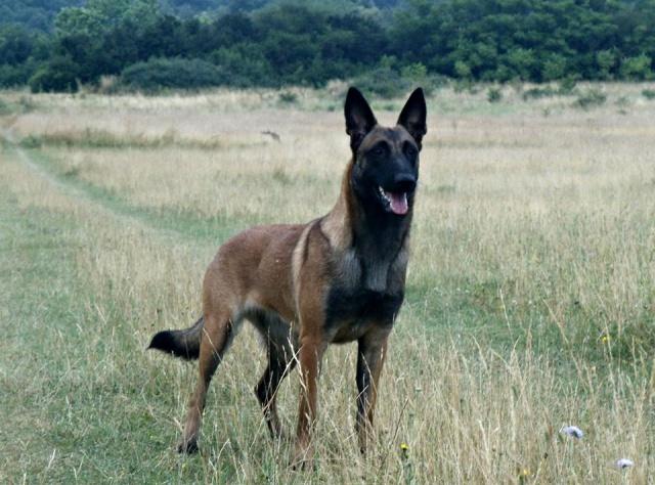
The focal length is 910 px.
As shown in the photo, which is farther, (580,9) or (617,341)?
(580,9)

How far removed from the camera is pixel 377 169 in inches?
164

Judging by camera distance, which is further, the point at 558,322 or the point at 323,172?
the point at 323,172

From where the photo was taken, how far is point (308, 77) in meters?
49.9

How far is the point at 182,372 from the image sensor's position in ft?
18.0

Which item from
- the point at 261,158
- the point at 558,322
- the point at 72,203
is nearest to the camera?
the point at 558,322

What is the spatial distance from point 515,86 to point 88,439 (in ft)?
138

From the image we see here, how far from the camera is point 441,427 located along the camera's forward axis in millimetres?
3926

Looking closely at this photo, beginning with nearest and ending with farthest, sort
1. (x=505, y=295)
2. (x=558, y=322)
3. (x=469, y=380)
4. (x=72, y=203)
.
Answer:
(x=469, y=380) < (x=558, y=322) < (x=505, y=295) < (x=72, y=203)

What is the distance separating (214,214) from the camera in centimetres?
1263

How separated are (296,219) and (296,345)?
22.2 ft

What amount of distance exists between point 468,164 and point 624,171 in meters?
3.19

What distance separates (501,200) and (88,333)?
7.17 m

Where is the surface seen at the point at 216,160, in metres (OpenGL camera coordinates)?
(-2.23, 1.66, -18.36)

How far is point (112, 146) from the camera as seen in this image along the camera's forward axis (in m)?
22.9

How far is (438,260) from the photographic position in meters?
8.84

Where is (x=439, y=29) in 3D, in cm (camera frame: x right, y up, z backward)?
(690, 1314, -5625)

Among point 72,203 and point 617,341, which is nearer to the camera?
point 617,341

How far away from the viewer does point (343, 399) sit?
15.3ft

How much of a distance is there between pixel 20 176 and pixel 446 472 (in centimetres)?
1561

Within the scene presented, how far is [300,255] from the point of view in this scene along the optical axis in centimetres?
439

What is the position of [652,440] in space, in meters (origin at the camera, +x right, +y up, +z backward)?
(1.41, -0.86, -3.96)

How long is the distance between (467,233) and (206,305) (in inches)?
211
